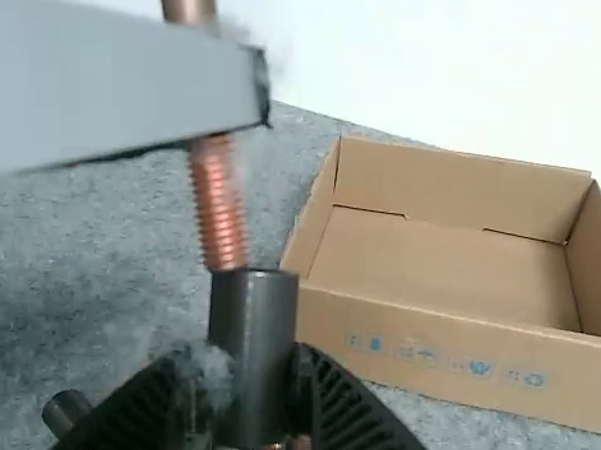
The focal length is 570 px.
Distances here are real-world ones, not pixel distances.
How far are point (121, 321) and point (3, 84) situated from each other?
0.793 feet

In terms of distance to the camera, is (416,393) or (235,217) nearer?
(235,217)

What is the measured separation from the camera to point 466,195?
37.0cm

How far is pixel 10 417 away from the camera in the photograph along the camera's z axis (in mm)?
240

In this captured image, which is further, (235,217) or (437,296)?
(437,296)

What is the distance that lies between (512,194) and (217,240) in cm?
28.1

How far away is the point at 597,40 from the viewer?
0.391 meters

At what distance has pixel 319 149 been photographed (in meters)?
0.457

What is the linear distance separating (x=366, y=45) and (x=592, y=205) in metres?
0.217

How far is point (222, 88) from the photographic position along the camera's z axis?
102mm

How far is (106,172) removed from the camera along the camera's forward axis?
0.409 m

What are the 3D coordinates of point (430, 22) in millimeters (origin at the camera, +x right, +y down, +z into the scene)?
(96, -149, 436)

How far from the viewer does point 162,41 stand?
0.284 ft

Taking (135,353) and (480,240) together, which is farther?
(480,240)

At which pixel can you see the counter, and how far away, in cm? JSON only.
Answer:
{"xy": [10, 274], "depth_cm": 31.2}

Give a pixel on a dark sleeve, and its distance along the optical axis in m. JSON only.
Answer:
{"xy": [254, 326], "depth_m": 0.113}

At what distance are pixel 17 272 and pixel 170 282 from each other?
0.085m

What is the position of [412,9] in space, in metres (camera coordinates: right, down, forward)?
(0.083, -0.159, 0.438)

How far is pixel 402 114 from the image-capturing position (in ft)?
1.572
